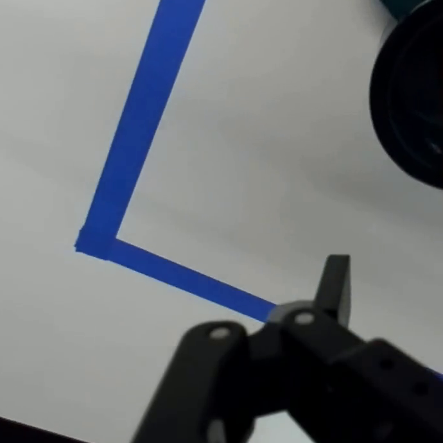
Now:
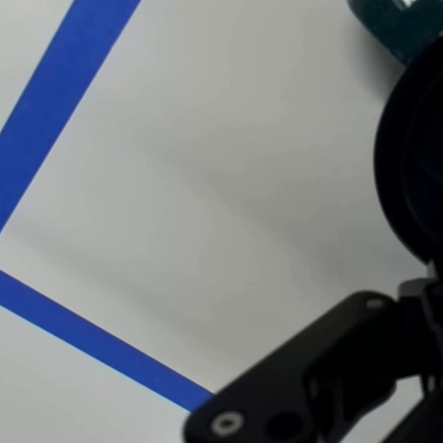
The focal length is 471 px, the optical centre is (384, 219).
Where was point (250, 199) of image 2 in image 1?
[303, 155]
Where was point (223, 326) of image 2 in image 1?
[298, 256]
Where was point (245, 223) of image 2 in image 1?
[303, 173]
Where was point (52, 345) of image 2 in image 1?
[176, 291]
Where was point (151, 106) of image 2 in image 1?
[219, 96]
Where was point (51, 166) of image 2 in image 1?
[154, 155]
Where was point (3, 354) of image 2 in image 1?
[141, 302]
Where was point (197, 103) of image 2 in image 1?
[253, 88]
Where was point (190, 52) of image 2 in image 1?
[241, 50]
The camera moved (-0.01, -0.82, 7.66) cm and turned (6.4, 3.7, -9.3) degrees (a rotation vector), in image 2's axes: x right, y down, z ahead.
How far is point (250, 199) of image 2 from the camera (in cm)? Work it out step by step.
Match in image 1: (303, 155)
Lens distortion: small
Without the rotation = (303, 155) rotated by (-6.4, -3.7, 9.3) degrees = (280, 193)
Parallax in x = 280 - 250 = 30 px
Pixels from centre = 280 - 384 = -104 px
Depth = (focal length × move right - pixels from centre × move ahead) / parallax = (471 × (-0.01) - (-104) × 7.66) / 30 = (-4.71 - (-796.64)) / 30 = 791.93 / 30 = 26.4 cm
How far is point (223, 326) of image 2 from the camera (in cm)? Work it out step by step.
Match in image 1: (298, 256)
Lens distortion: small
Without the rotation = (298, 256) rotated by (-6.4, -3.7, 9.3) degrees = (255, 293)
Parallax in y = 293 - 326 = -33 px
Pixels from centre = 293 - 219 = 74 px
Depth = (focal length × move down - pixels from centre × move ahead) / parallax = (471 × (-0.82) - 74 × 7.66) / (-33) = (-386.22 - 566.84) / (-33) = -953.06 / (-33) = 28.9 cm
